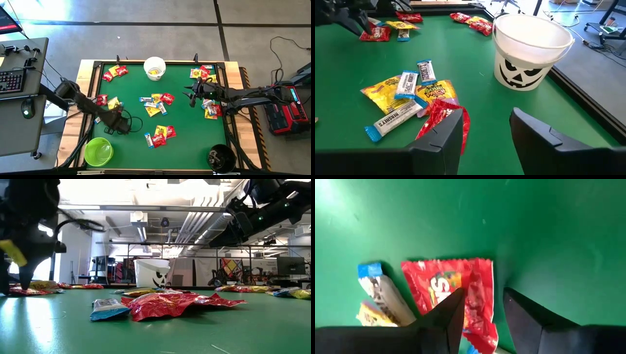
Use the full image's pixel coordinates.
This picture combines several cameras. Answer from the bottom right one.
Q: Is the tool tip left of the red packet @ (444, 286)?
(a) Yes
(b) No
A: b
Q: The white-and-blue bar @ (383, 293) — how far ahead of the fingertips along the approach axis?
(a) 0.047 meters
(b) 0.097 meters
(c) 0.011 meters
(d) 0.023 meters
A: d
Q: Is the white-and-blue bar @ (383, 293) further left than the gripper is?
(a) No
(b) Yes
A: b
